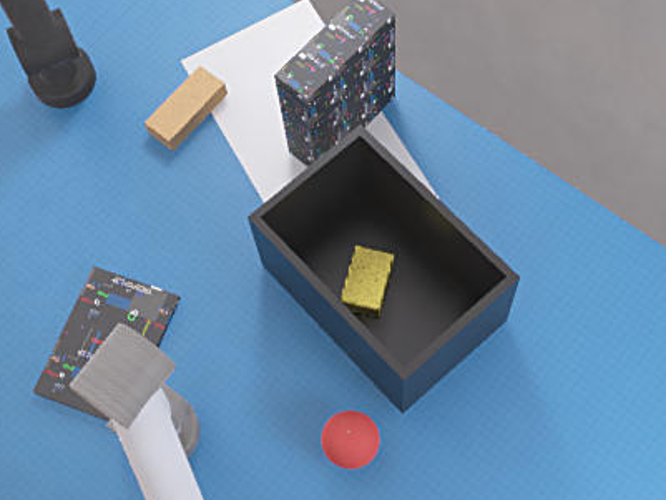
Input: Estimate the true distance between the box at 337,78 and the sponge at 367,281. In metres, please. Return JSON.
Output: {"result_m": 0.28}
Input: What's the camera depth reading for the box at 337,78, in metres? Return JSON.
Output: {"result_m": 1.44}
Input: Compute the depth difference, the spot at 397,53 minus the sponge at 367,281. In metres, please. Return JSON.
Output: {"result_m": 0.69}
Input: whether the spot at 382,185 is farther from the viewer than the spot at 490,122
Return JSON.
Output: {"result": false}
